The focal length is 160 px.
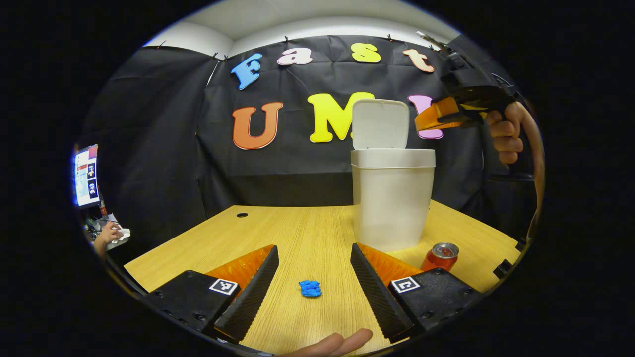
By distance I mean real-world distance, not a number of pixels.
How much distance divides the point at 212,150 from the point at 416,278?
95.7 centimetres

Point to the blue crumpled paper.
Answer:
(310, 288)

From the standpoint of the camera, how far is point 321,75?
0.679m

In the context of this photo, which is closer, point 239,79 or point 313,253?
point 313,253

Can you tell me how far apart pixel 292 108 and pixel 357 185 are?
0.604 m

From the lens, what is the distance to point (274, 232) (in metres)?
0.455

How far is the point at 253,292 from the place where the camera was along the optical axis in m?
0.071

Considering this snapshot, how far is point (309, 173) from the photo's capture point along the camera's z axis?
0.700 m

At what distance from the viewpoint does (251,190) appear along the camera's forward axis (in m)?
0.752

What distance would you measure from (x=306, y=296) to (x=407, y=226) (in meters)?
0.268

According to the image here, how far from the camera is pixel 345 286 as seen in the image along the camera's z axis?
227 mm

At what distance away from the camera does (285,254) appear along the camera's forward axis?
34.3 cm

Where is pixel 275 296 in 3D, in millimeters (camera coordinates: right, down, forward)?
(-69, 221, 199)

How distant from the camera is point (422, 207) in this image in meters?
0.294

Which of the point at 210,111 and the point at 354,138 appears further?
the point at 210,111

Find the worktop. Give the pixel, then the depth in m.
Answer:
(307, 228), 0.488 m

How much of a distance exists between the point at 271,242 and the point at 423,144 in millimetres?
817

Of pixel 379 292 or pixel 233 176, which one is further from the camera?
pixel 233 176

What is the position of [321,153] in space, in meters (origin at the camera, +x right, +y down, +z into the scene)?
(0.027, -0.155, 0.709)
